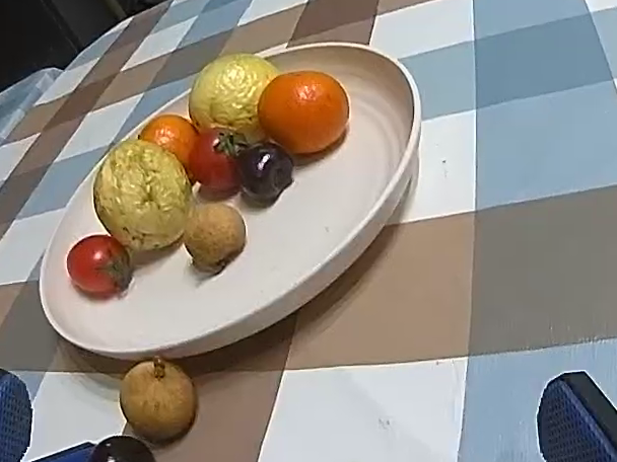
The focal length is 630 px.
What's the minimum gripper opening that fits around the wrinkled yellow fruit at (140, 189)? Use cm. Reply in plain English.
The wrinkled yellow fruit at (140, 189) measures 4.7 centimeters across.

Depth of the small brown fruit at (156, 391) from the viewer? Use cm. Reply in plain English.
From where the picture was taken, the small brown fruit at (156, 391) is about 21.1 centimeters away.

